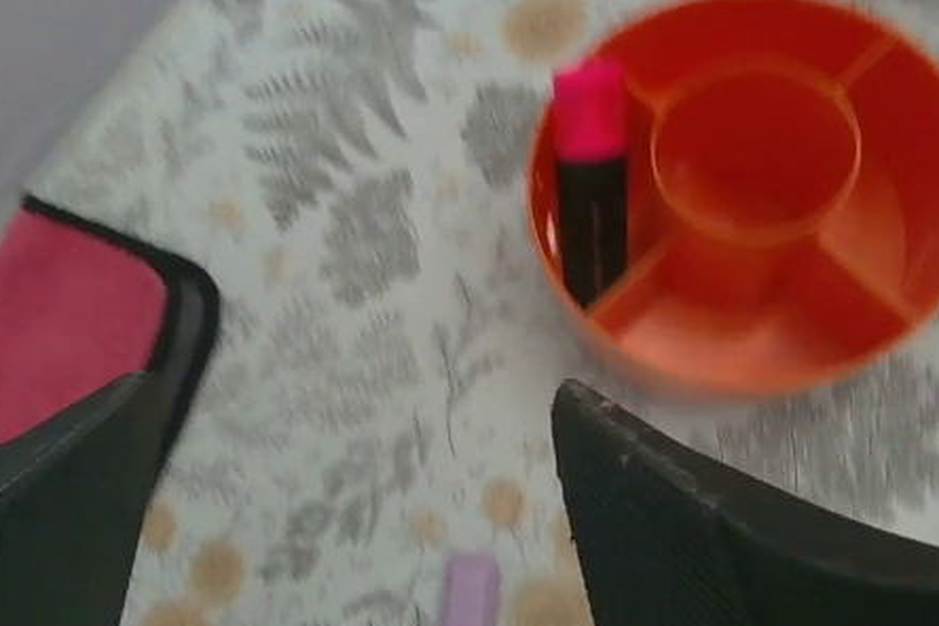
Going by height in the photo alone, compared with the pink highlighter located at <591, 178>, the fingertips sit lower.
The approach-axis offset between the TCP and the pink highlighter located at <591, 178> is 13.8 cm.
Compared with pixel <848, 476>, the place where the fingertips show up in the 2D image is higher.
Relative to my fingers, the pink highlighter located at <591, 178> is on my right.
